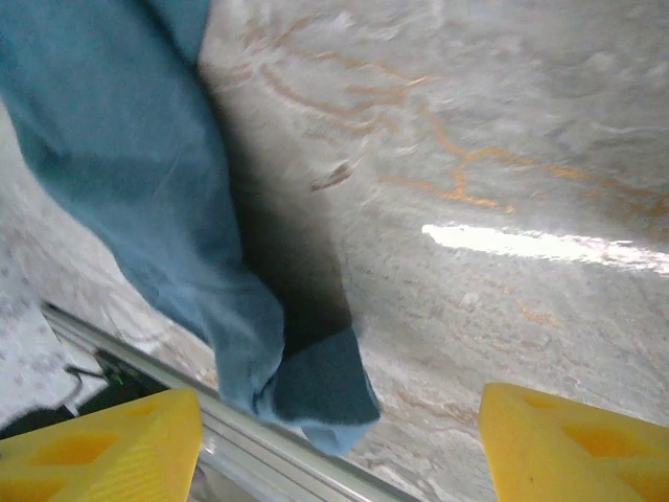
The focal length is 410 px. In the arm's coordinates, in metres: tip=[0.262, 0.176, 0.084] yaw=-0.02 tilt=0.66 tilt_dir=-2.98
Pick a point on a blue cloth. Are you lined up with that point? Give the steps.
Blue cloth: pixel (106, 98)
Spot straight below the gripper: (465, 261)
Offset right in the image ≈ -0.175 m
Offset up in the image ≈ 0.042 m
Image right, in the arm's axes = (cos(yaw), sin(yaw)) = (cos(-0.02), sin(-0.02)) = (1.000, -0.020)
Image up, in the arm's axes = (-sin(yaw), cos(yaw)) = (0.020, 1.000)
Move = offset right × image right + offset up × image up = -0.175 × (1.000, -0.020) + 0.042 × (0.020, 1.000) = (-0.174, 0.045) m
Goal = tip + move = (0.262, 0.176) + (-0.174, 0.045) = (0.088, 0.221) m
Distance to move = √((-0.174)² + 0.045²) = 0.180 m
Lined up (within 0.02 m)? 0.180 ≥ 0.02, so no
